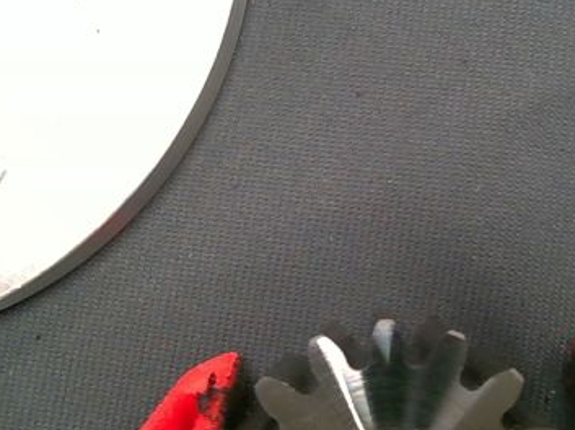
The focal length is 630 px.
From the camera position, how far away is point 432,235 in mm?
101

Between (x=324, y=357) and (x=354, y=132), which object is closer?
(x=324, y=357)

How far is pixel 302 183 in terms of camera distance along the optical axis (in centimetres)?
10.4

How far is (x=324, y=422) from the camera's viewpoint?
7.8 cm

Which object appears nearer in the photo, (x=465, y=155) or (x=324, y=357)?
(x=324, y=357)

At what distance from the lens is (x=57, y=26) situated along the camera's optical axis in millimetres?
106

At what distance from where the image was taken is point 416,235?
10.1 centimetres

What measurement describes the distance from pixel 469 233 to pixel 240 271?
38 mm

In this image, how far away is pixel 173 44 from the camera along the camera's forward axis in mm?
103

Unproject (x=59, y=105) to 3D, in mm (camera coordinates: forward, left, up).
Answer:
(105, 36, 18)

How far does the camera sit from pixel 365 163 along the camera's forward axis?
0.103 m

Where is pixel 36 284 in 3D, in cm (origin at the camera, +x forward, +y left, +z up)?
(10.5, 4.0, -1.1)

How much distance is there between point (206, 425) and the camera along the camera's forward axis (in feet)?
0.252

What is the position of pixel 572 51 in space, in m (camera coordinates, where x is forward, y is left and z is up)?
(0.101, -0.048, 0.028)

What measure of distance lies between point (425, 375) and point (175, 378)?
0.044 meters

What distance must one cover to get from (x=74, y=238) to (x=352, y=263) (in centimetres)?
4.4

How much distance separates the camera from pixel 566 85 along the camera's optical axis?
0.330 ft

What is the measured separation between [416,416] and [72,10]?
83mm

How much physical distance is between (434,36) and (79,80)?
5.9 cm

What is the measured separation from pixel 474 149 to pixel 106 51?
0.062 metres
